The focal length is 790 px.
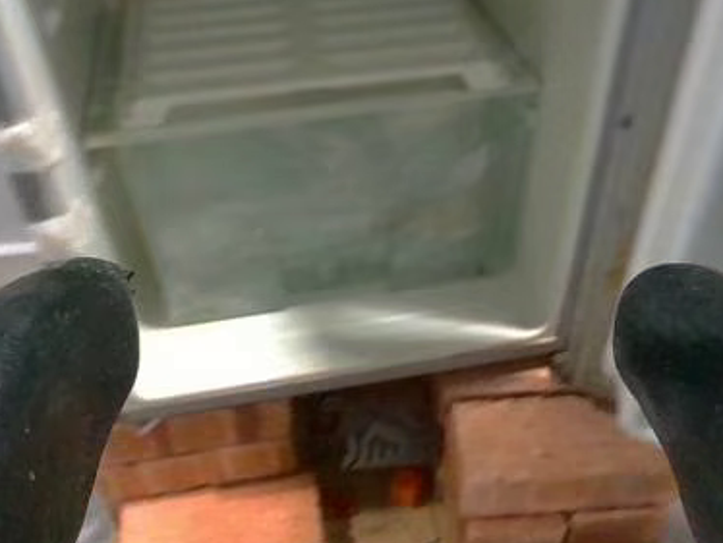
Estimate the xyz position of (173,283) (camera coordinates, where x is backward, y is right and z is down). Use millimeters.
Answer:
(-733, -178, 11)

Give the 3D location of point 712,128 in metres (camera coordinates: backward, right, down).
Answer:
(-0.461, 0.203, -0.083)

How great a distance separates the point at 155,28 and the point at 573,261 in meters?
0.428

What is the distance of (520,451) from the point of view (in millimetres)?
722

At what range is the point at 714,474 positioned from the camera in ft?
0.276

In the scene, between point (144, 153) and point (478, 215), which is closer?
point (144, 153)

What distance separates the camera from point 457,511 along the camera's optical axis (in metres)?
0.754

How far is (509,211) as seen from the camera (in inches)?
29.90

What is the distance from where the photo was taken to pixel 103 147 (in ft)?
1.985

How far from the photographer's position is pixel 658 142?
1.807ft

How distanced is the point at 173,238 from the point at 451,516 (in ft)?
1.282

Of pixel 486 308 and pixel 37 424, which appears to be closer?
pixel 37 424

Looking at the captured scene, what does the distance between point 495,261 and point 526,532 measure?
10.29 inches

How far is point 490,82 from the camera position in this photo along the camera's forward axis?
0.639m

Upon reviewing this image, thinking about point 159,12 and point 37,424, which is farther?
point 159,12

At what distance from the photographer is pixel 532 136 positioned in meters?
0.696

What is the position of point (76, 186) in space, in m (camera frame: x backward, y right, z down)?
(-0.556, -0.206, -0.061)

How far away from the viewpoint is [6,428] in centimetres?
6.4

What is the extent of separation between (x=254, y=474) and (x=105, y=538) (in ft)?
0.621

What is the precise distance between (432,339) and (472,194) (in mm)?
142

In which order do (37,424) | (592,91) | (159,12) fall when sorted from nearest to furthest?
(37,424), (592,91), (159,12)

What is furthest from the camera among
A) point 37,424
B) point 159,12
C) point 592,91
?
point 159,12

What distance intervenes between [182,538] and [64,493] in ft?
2.521
